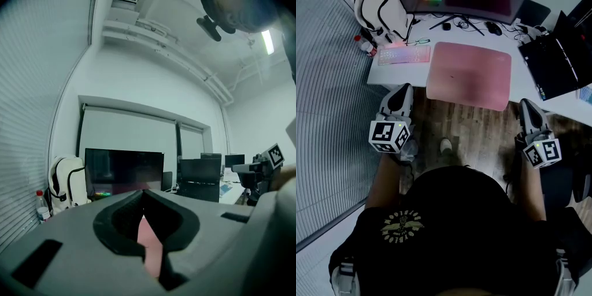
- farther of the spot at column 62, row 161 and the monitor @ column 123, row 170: the monitor @ column 123, row 170
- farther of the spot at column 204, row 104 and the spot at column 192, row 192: the spot at column 204, row 104
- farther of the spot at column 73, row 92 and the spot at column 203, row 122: the spot at column 203, row 122
